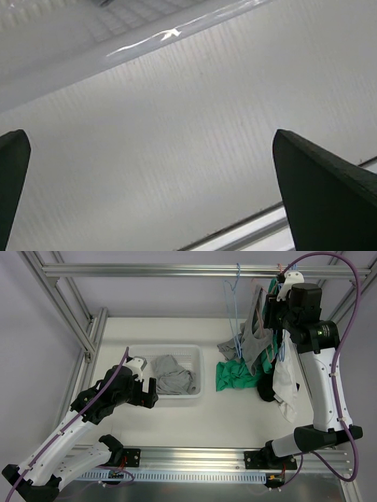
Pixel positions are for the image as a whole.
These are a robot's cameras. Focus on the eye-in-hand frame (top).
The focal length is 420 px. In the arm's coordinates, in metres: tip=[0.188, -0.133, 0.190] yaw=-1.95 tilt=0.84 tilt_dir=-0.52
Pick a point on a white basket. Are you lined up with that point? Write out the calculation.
White basket: at (238, 7)
Where the gripper would land if lowered straight down: (115, 97)
Error right in the image ≈ 0.062 m
Error up in the image ≈ 0.058 m
Image right, in the arm's axes = (cos(yaw), sin(yaw)) = (cos(-1.95), sin(-1.95)) = (-0.370, -0.929)
Image up, in the arm's axes = (-sin(yaw), cos(yaw)) = (0.929, -0.370)
Move = error right * image right + error up * image up = 0.062 * (-0.370, -0.929) + 0.058 * (0.929, -0.370) = (0.031, -0.079) m
New position = tip + move = (0.188, -0.133) + (0.031, -0.079) = (0.219, -0.212) m
Distance to move = sqrt(0.031^2 + (-0.079)^2) = 0.085 m
Lined up (within 0.02 m)? 0.085 >= 0.02, so no
